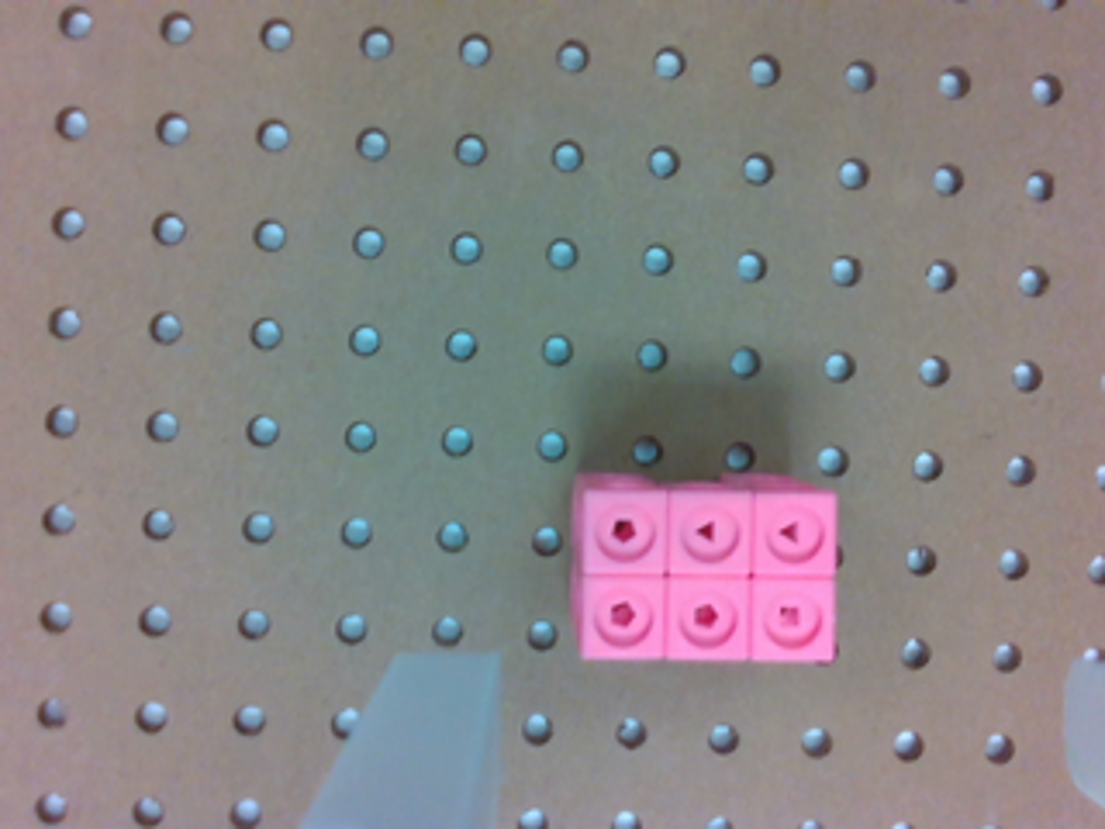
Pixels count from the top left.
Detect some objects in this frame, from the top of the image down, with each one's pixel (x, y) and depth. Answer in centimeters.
pink plastic block: [619, 519], 24.5 cm
pink plastic block: [795, 519], 24.6 cm
pink plastic block: [709, 530], 24.9 cm
pink plastic block: [706, 616], 25.2 cm
pink plastic block: [612, 616], 25.3 cm
pink plastic block: [792, 620], 25.1 cm

